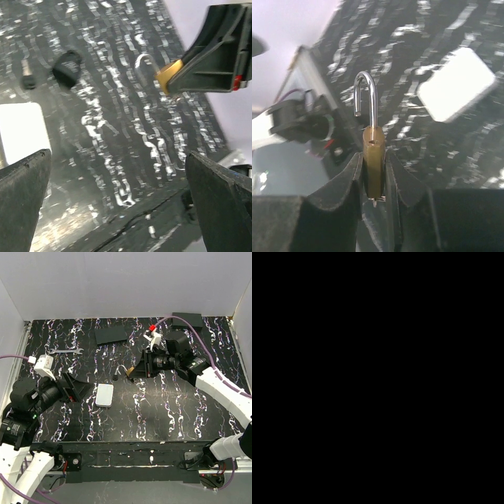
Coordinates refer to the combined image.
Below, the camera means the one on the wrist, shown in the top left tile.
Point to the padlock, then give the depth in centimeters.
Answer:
(168, 76), 27.7 centimeters

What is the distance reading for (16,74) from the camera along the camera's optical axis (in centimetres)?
42.3

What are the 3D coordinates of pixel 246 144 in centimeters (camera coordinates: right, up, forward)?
(42.9, -6.7, 81.4)

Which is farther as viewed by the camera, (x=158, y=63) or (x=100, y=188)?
(x=158, y=63)

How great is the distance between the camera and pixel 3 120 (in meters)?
0.360

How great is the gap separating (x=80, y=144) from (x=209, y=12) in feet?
1.040

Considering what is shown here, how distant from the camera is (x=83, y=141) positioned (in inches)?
18.28

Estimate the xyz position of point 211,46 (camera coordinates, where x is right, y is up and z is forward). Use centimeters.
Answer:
(9.9, 9.2, 26.5)

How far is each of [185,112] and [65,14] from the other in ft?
1.442

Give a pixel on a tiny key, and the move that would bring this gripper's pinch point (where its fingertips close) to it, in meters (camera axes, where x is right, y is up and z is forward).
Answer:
[28, 77], offset (-0.181, 0.111, 0.281)

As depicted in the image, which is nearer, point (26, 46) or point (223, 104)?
point (26, 46)

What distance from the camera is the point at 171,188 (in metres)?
0.576

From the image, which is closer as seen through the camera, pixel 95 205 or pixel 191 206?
pixel 95 205

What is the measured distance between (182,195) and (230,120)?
38.8 cm

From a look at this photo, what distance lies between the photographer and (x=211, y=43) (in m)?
0.269

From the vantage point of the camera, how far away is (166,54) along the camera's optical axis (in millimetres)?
769

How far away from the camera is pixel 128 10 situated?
0.717m

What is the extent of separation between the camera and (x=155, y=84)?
0.673m

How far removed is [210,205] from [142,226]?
1.367 feet
